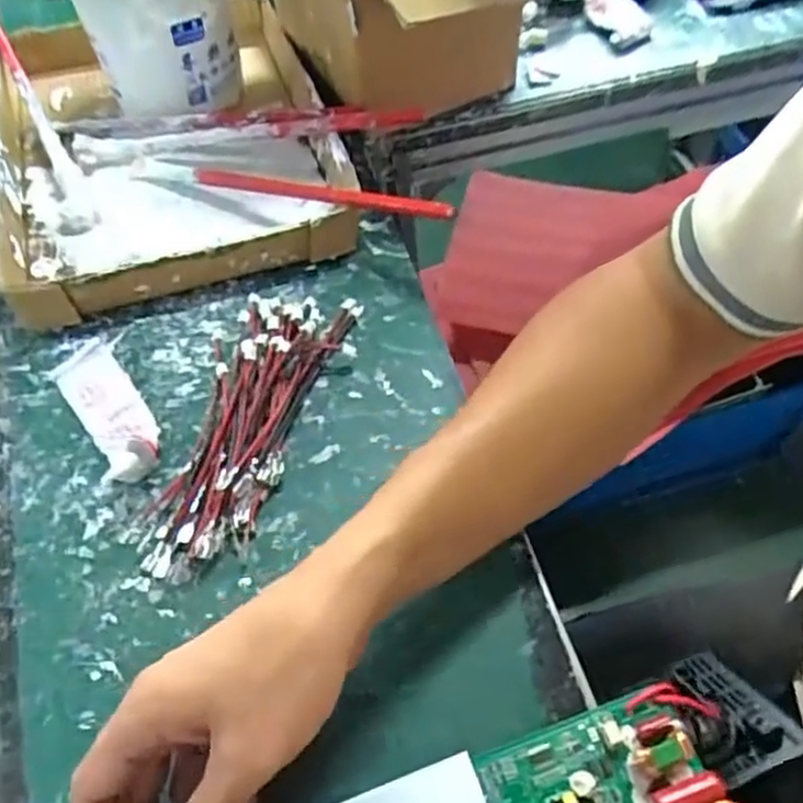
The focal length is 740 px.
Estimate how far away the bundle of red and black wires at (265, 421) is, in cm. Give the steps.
Endpoints: (306, 299), (169, 582)
Physical size ≈ 18.1 cm
Size in the image = √((306 - 169)² + (582 - 299)²) = 314 px
Depth = focal length · physical size / size in the image = 740 · 18.1 / 314 = 42.7 cm
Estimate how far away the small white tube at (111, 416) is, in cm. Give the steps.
Endpoints: (80, 348), (151, 472)
Physical size ≈ 8.2 cm
Size in the image = √((151 - 80)² + (472 - 348)²) = 143 px
Depth = focal length · physical size / size in the image = 740 · 8.2 / 143 = 42.4 cm
